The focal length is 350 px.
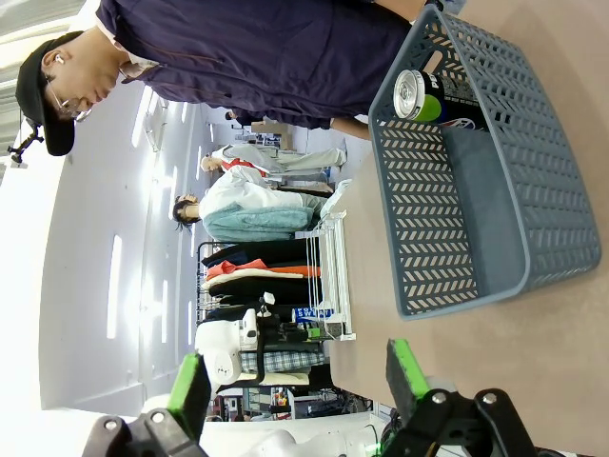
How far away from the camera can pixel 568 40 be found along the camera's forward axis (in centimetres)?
24.5

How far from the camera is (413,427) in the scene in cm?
8.6

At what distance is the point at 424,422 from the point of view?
86 millimetres
